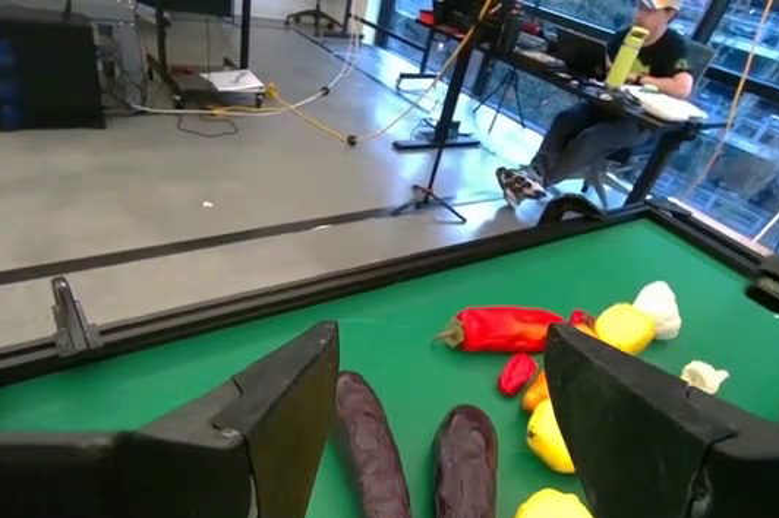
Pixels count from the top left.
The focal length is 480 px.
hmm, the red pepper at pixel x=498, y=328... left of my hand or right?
right

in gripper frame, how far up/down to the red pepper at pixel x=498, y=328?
down 13.1 cm

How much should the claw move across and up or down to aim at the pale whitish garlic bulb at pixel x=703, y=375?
right 25.9 cm, down 17.1 cm

